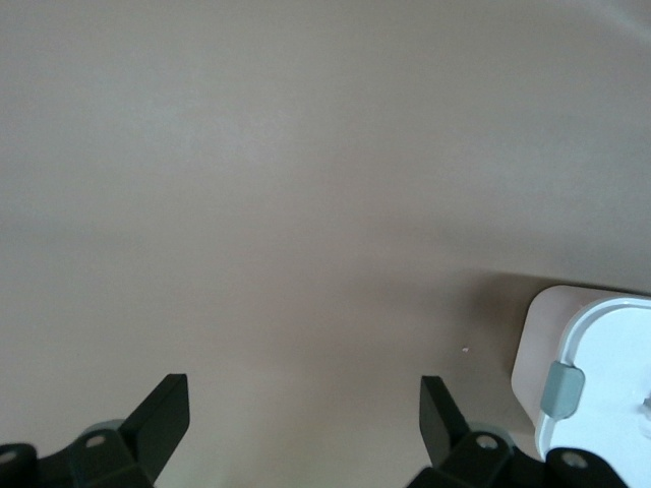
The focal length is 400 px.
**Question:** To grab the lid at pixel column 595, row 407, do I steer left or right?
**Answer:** right

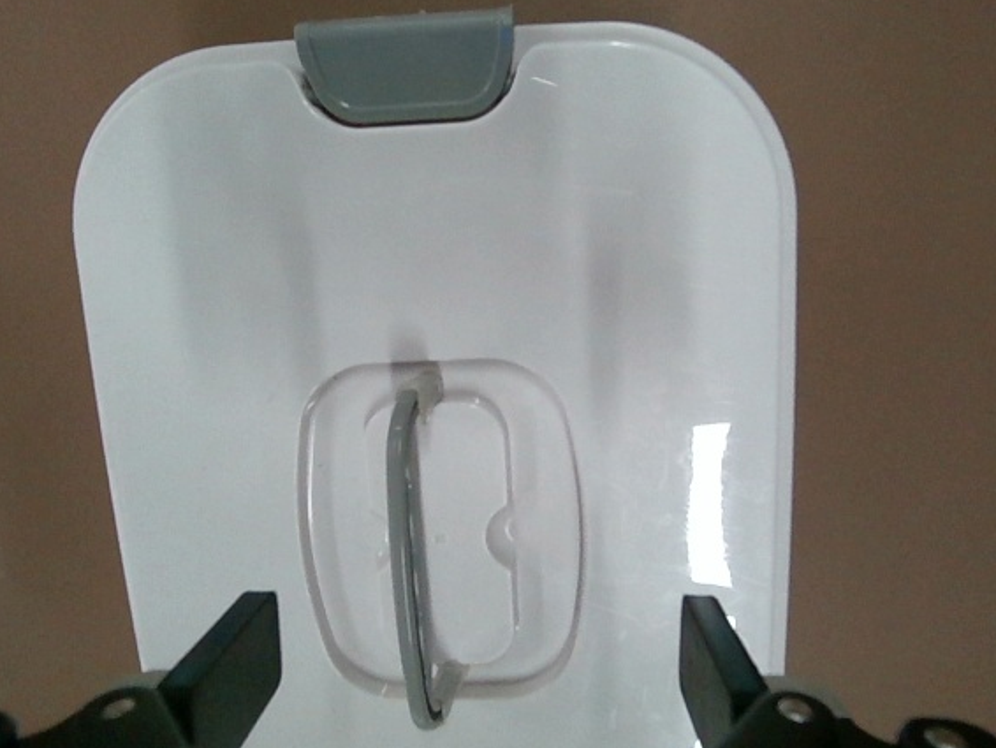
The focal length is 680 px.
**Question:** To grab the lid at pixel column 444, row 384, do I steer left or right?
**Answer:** left

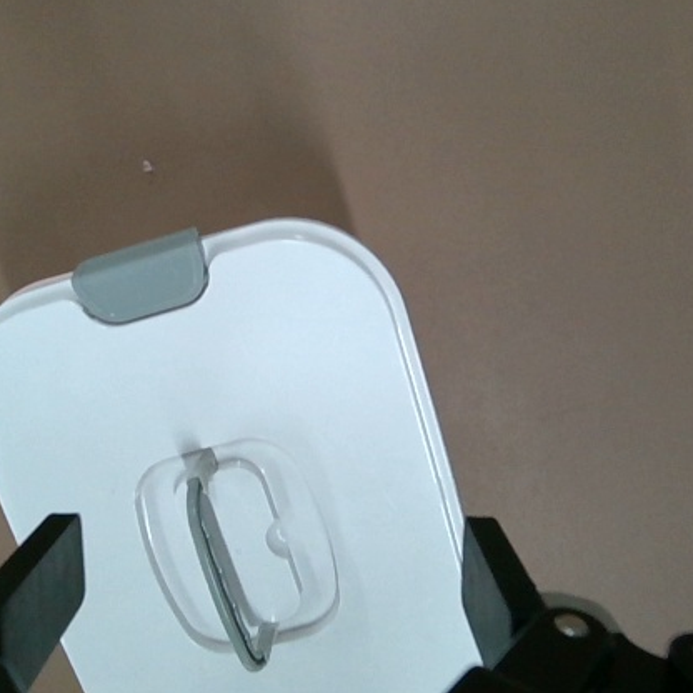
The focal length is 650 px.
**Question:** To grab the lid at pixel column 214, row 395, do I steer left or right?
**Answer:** left

